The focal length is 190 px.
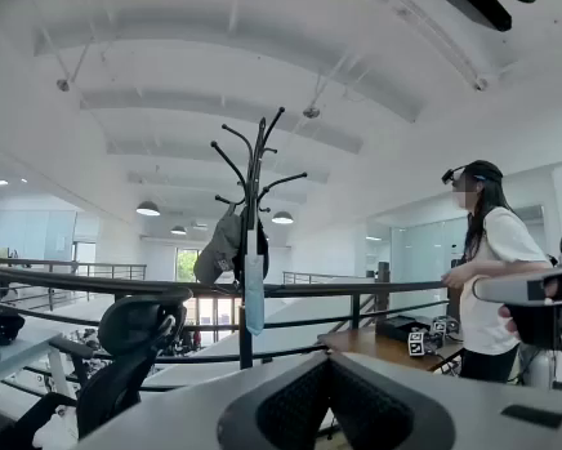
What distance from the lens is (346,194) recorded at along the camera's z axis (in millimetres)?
4308

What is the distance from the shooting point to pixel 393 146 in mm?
3047

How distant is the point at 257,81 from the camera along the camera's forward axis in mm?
2760

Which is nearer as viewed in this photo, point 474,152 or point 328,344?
point 328,344

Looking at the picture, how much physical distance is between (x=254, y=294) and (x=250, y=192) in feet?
1.22

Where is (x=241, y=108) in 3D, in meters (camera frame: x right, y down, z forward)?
(-0.754, -2.062, 3.359)

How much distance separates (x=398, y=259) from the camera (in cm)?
417.9

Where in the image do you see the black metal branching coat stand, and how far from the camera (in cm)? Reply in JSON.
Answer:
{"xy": [253, 181], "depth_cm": 76.4}

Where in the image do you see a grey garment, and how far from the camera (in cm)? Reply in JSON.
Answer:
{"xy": [222, 253], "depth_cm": 66.0}

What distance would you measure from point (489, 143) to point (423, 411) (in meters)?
3.17

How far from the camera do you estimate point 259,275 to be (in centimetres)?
62.7

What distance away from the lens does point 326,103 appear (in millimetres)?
2856

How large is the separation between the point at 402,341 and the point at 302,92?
342.7 cm

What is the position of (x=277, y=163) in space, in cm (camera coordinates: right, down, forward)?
(-10.3, -148.9, 472.0)

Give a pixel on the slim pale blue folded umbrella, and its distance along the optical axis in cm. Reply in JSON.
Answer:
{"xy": [253, 290], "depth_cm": 61.0}

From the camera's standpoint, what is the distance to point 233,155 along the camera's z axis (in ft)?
15.02

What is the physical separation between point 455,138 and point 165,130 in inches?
200.16

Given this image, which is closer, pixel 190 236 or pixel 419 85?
pixel 419 85

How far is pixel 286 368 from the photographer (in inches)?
2.95

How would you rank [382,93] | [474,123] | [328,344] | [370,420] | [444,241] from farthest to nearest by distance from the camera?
[444,241]
[382,93]
[474,123]
[328,344]
[370,420]
